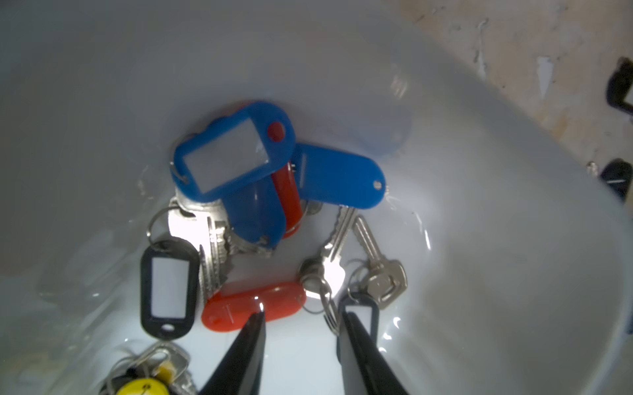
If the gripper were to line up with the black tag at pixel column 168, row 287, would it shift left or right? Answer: Left
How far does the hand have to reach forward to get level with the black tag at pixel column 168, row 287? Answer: 7 mm
